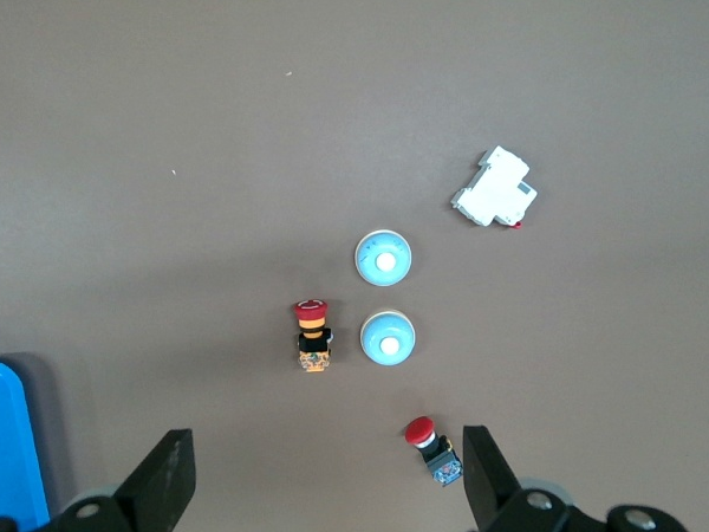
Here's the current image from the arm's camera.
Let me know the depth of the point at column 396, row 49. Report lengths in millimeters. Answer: 494
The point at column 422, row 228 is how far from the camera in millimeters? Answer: 525
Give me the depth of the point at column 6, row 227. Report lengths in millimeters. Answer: 515
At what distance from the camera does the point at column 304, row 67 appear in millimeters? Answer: 496
